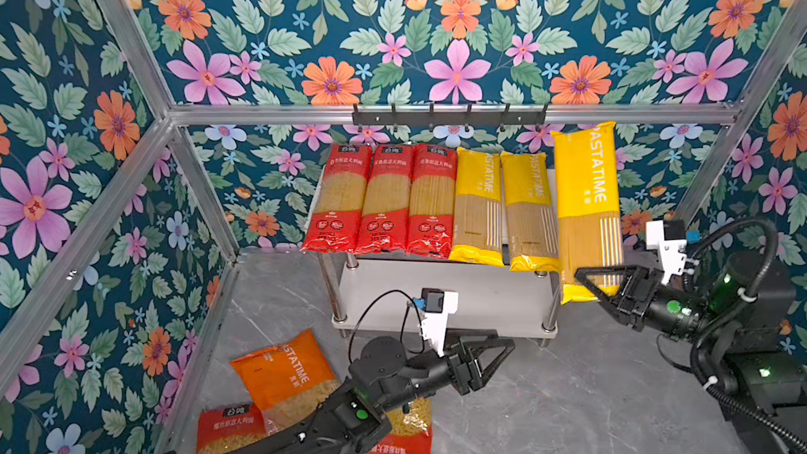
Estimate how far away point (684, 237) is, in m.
0.577
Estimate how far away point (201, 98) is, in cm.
93.9
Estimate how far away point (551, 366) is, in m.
1.015
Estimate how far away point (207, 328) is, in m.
1.140
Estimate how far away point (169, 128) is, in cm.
95.4
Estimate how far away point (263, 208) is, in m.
1.163
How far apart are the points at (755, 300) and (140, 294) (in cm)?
101.5
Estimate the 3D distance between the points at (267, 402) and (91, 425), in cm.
28.7
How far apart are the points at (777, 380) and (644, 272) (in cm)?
17.7
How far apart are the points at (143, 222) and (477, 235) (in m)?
0.680
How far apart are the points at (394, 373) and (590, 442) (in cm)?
54.5
